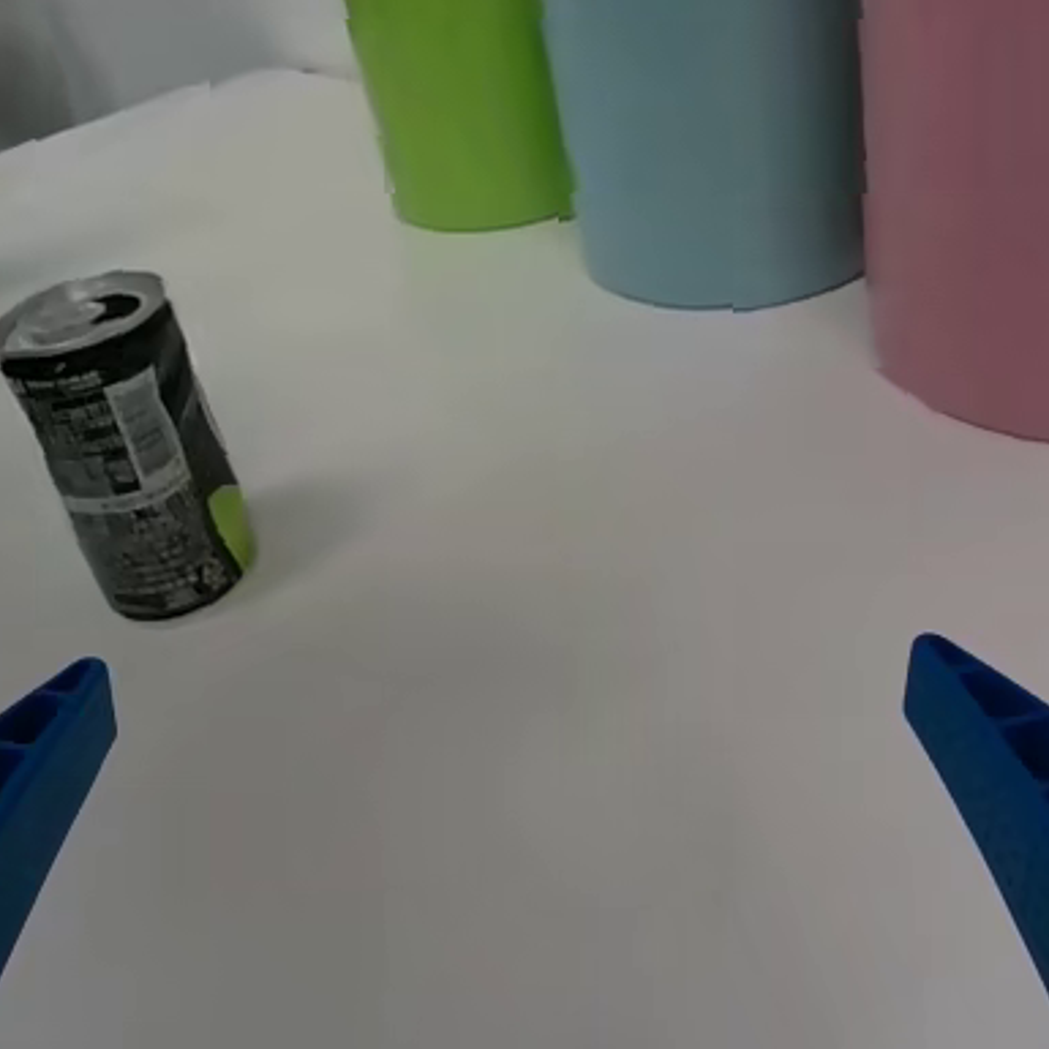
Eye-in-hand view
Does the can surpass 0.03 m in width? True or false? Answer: true
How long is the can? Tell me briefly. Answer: The maximum extent of the can is roughly 0.112 m.
